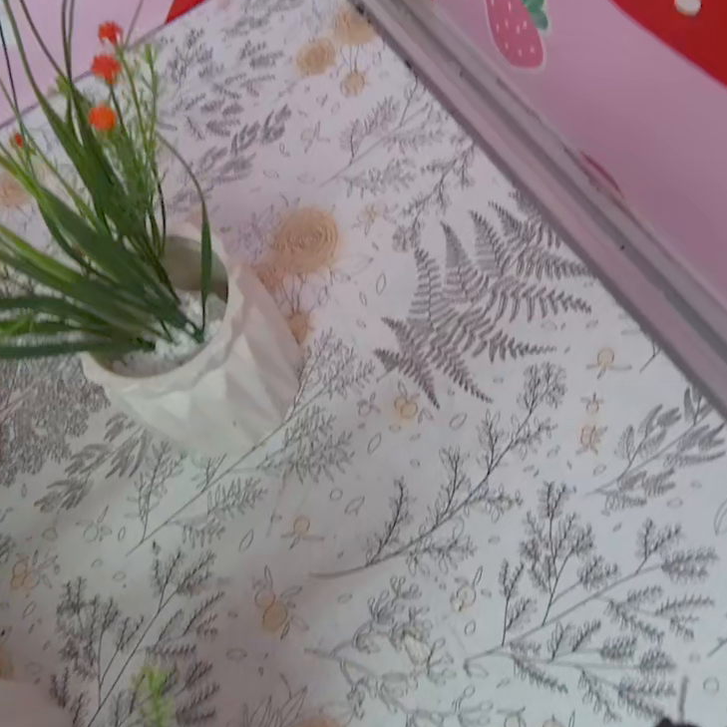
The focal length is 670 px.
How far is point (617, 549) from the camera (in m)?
0.32
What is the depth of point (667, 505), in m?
0.32
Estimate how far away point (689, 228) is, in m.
0.38
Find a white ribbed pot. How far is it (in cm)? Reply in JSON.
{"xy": [214, 405], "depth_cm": 31.6}
